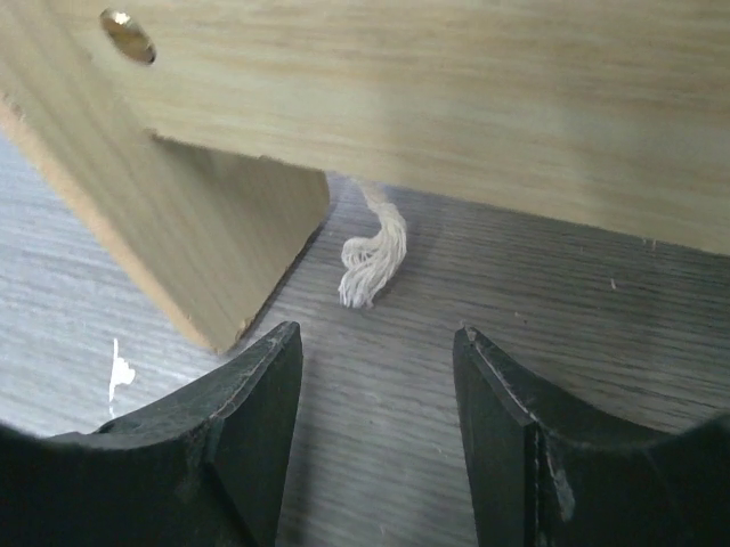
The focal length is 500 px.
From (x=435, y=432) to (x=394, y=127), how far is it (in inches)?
3.52

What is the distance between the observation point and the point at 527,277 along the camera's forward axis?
0.162m

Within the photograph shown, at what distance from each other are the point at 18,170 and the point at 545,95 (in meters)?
0.280

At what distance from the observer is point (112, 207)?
11.4 cm

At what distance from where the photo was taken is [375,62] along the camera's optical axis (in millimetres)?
74

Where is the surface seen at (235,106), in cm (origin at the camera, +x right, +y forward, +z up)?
(-2.4, 9.5, 3.2)

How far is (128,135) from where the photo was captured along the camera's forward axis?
0.366ft

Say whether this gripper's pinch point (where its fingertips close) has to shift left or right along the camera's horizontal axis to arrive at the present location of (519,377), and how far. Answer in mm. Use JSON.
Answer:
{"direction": "right", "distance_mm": 28}

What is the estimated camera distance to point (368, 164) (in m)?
0.091

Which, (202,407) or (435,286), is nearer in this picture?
(202,407)

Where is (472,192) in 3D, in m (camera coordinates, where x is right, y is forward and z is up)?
(0.019, 0.085, 0.014)

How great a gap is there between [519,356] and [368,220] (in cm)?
7.8

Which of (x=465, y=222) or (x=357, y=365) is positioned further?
(x=465, y=222)

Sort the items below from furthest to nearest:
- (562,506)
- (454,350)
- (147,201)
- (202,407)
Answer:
(454,350), (147,201), (202,407), (562,506)

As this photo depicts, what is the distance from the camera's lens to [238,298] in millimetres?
160

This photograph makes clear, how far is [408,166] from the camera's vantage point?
3.45 inches

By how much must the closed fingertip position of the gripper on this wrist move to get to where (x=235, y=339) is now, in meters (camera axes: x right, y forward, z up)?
(-0.046, 0.016, -0.002)

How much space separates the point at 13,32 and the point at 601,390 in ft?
0.510

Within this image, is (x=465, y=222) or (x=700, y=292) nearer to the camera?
(x=700, y=292)

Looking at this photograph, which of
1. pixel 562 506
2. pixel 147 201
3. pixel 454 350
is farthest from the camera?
pixel 454 350

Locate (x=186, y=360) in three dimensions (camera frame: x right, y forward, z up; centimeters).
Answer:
(-6.0, 16.7, -2.9)

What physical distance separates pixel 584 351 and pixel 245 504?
10.3 cm

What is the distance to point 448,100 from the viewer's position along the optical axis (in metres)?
0.073

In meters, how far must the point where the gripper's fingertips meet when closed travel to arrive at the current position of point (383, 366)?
0.010

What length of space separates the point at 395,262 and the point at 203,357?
0.072 m

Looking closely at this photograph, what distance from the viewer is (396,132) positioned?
8.3cm

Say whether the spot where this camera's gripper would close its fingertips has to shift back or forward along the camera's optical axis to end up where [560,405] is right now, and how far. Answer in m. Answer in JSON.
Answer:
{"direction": "back", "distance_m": 0.064}
